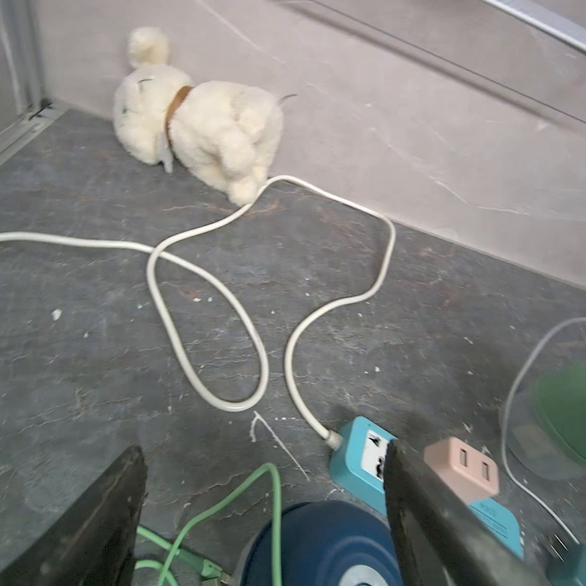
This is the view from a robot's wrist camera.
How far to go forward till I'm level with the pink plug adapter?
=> About 0.099m along the axis.
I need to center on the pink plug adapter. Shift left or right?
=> Right, as far as I can tell.
